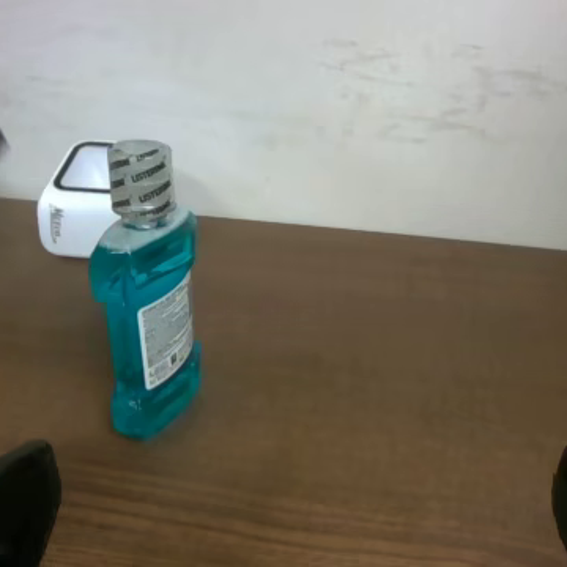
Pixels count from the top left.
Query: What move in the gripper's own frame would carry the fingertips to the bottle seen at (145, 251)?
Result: 0.083 metres left / 0.024 metres down / 0.173 metres forward
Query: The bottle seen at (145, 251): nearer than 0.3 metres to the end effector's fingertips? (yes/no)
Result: yes
